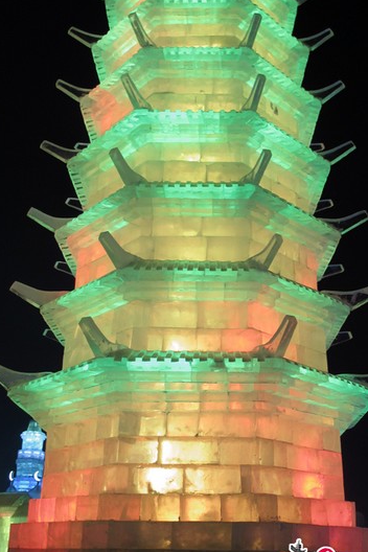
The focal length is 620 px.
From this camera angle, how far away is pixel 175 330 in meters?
10.6

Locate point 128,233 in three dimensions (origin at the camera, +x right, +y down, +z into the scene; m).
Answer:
(-1.07, -0.81, 11.82)

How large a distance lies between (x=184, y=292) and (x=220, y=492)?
10.9 feet

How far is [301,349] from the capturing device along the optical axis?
1137cm

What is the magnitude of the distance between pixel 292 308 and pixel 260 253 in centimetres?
152

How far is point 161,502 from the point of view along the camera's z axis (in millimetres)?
9062

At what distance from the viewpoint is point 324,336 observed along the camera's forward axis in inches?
473

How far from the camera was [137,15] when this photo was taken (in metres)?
13.7

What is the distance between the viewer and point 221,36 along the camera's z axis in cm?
1345

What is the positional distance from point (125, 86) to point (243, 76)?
2.51 meters

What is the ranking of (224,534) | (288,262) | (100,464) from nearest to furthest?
(224,534)
(100,464)
(288,262)

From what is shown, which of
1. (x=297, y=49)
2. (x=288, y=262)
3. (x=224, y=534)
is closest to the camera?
(x=224, y=534)

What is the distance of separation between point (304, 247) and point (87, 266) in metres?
4.46

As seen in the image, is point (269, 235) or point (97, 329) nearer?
point (97, 329)

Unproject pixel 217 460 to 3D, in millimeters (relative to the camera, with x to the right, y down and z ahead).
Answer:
(527, 2858, 9560)

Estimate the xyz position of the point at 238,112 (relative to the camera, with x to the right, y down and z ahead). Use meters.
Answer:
(1.04, -3.11, 11.69)

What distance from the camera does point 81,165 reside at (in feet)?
44.2

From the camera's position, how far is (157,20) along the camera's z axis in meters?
13.7

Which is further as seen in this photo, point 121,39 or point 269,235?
point 121,39

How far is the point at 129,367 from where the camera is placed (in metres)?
9.57

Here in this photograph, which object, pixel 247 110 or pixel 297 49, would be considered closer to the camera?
pixel 247 110

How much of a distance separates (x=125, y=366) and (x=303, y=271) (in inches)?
181

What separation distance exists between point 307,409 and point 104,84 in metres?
8.28
